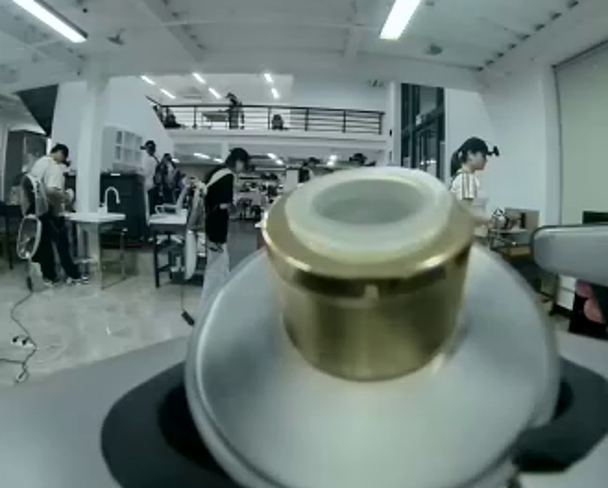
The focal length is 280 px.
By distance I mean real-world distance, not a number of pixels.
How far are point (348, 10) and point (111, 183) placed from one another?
3.52 meters

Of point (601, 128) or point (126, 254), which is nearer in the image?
point (601, 128)

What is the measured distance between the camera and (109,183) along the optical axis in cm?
340.1

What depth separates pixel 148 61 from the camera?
293.3cm

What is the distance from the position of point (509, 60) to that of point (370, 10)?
5.973 ft

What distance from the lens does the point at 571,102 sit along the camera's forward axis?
5.649 ft

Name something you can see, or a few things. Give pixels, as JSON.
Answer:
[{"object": "container", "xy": [366, 272]}]

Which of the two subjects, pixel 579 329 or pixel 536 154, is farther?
pixel 536 154

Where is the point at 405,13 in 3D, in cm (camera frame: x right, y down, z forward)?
(69.7, -169.9, 153.5)

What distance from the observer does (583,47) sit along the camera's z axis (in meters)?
1.31

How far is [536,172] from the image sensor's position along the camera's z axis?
2.18 meters

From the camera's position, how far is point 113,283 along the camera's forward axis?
309.5 cm

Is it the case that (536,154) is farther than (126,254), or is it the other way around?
(126,254)

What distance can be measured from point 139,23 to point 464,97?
434.8 centimetres

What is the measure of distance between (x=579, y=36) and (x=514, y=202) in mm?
1907

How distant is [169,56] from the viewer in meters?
2.93

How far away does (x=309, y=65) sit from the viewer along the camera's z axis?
2.94 m

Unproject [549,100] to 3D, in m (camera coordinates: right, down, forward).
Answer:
(2.456, -1.381, 1.887)
